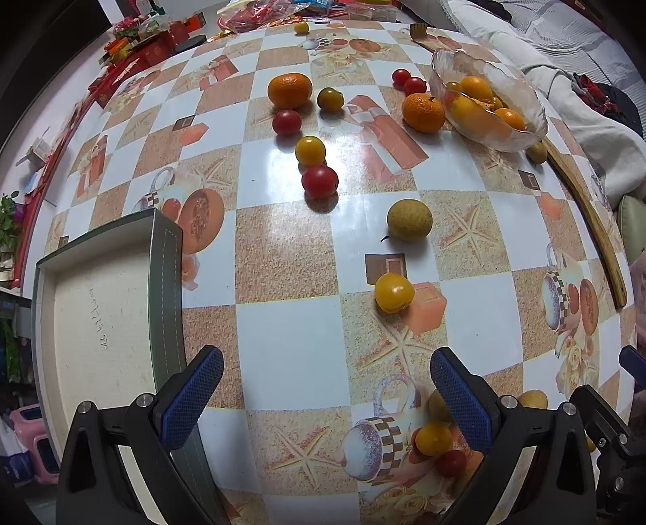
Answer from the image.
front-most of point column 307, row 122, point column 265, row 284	point column 265, row 284
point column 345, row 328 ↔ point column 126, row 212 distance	8.5 in
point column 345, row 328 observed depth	5.5 in
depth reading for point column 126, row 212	6.7 in
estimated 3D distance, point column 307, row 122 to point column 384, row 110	2.7 in
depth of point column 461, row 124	6.1 in
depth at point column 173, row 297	5.5 in
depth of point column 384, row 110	7.1 in
